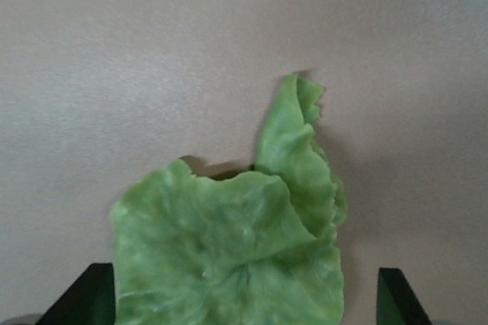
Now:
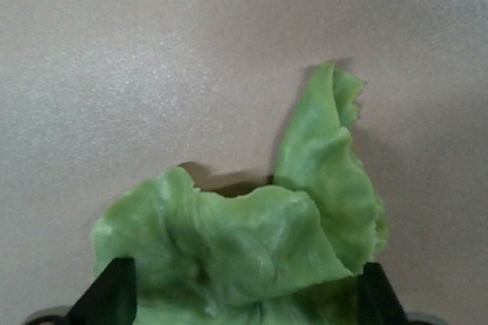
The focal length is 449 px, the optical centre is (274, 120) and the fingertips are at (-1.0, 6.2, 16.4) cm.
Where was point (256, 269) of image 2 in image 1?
[240, 238]
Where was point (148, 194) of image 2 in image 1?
[155, 182]
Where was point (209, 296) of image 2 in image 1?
[205, 262]
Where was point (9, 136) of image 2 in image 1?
[43, 138]
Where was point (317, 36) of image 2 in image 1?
[286, 52]
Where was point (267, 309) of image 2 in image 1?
[252, 270]
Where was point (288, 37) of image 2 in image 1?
[263, 54]
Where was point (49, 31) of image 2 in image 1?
[73, 54]
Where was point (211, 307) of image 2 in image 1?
[207, 271]
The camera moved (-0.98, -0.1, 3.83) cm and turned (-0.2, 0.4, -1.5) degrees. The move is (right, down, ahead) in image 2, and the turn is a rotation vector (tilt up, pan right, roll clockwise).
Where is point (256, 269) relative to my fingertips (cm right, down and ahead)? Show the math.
Same point in image 1: (240, 238)
Lens distortion: small
Corrected for the turn = (240, 238) rotated by (0.2, -0.4, 1.5) degrees = (234, 235)
Shift in y = 235 - 269 = -34 px
Pixels from centre = 235 - 120 = 115 px
Depth = (focal length · move down - pixels from centre · move ahead) / shift = (449 · (-0.1) - 115 · 3.83) / (-34) = (-44.9 - 440.45) / (-34) = -485.35 / (-34) = 14.3 cm
Right of the camera = (x - centre x) · depth / focal length = (256 - 274) · 14.3 / 449 = -0.6 cm
Down from the camera = (y - centre y) · depth / focal length = (269 - 120) · 14.3 / 449 = 4.7 cm
From the fingertips = (right, down, depth) - fingertips = (-0.6, 4.7, 14.3) - (-1.0, 6.2, 16.4) = (0.4, -1.5, -2.1) cm
If I closed now, would that point be between the fingertips? maybe
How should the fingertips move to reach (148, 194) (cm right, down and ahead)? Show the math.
Same point in image 1: (155, 182)
Lens distortion: small
Corrected for the turn = (155, 182) rotated by (0.2, -0.4, 1.5) degrees = (150, 177)
Shift in y = 177 - 194 = -17 px
Pixels from centre = 177 - 120 = 57 px
Depth = (focal length · move down - pixels from centre · move ahead) / shift = (449 · (-0.1) - 57 · 3.83) / (-17) = (-44.9 - 218.31) / (-17) = -263.21 / (-17) = 15.5 cm
Right of the camera = (x - centre x) · depth / focal length = (148 - 274) · 15.5 / 449 = -4.3 cm
Down from the camera = (y - centre y) · depth / focal length = (194 - 120) · 15.5 / 449 = 2.6 cm
From the fingertips = (right, down, depth) - fingertips = (-4.3, 2.6, 15.5) - (-1.0, 6.2, 16.4) = (-3.3, -3.6, -0.9) cm
If I closed now, would that point be between the fingertips? no
